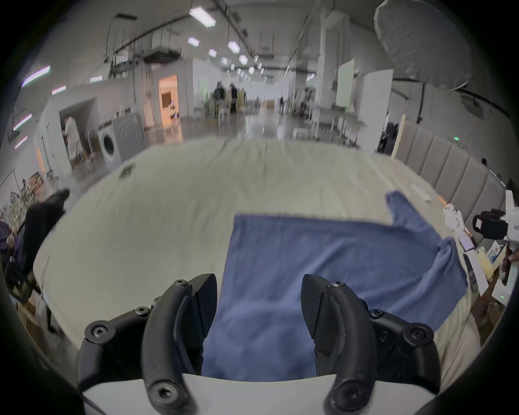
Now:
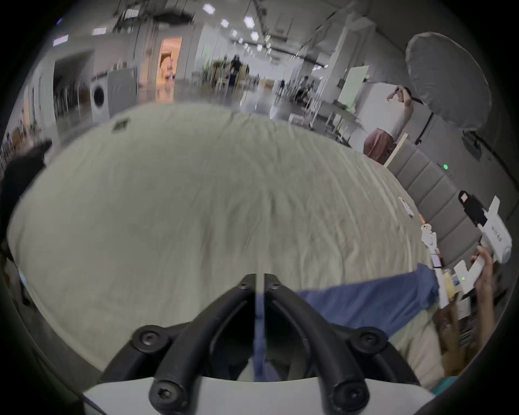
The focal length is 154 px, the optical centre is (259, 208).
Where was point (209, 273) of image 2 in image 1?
hidden
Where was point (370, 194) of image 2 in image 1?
[373, 190]
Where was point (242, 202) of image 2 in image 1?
[219, 225]
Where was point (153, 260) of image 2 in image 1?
[141, 279]
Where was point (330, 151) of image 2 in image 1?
[325, 157]
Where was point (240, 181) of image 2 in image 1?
[220, 206]
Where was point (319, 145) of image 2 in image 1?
[313, 153]
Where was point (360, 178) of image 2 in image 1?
[361, 177]
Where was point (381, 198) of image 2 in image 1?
[388, 192]
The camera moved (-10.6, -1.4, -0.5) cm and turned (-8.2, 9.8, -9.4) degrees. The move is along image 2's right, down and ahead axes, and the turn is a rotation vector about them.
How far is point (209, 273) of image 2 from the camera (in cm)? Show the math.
Same point in image 1: hidden, so can't triangulate
Depth ~ 19.9 cm
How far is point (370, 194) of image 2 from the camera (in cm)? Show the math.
Same point in image 1: (373, 190)
Lens distortion: too large to triangulate
Depth ~ 51.4 cm
